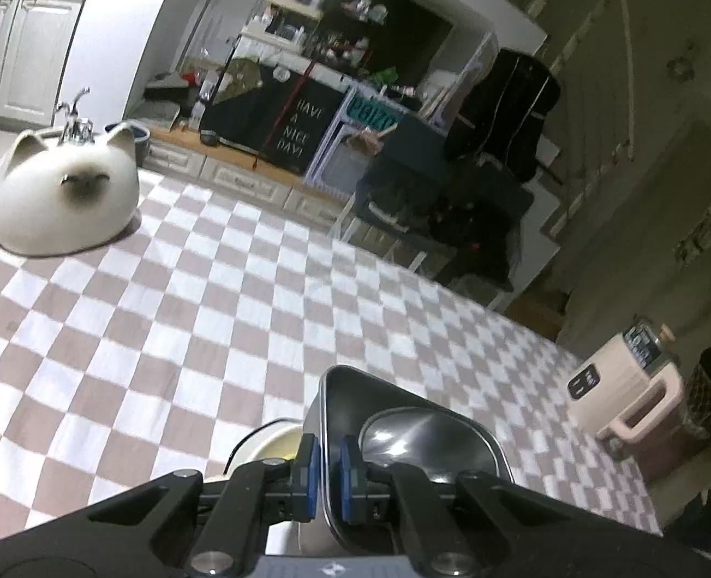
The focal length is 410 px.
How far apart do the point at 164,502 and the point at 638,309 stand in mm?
3015

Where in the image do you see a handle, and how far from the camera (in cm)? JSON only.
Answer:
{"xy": [671, 391], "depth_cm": 50.3}

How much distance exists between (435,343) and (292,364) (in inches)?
9.41

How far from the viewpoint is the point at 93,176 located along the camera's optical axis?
320 millimetres

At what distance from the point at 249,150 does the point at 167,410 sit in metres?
1.97

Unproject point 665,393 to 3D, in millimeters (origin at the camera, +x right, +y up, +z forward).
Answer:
(530, -152, 528)

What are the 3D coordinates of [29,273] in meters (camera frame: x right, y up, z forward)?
(-0.308, 0.028, 0.298)

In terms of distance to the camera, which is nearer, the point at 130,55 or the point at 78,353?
the point at 78,353

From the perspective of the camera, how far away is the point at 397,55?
2040mm

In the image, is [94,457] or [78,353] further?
[78,353]

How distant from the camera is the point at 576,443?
0.57 metres

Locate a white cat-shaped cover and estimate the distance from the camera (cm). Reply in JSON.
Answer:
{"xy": [61, 197], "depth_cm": 29.9}

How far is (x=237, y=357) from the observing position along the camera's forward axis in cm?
36.4

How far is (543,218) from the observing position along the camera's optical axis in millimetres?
2277

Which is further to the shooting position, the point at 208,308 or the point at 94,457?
the point at 208,308

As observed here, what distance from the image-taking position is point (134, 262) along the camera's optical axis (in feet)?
1.26

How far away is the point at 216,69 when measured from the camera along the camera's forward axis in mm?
1958

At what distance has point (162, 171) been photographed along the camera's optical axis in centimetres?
193.7

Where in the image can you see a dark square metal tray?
(334, 404)

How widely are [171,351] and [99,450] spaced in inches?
4.58
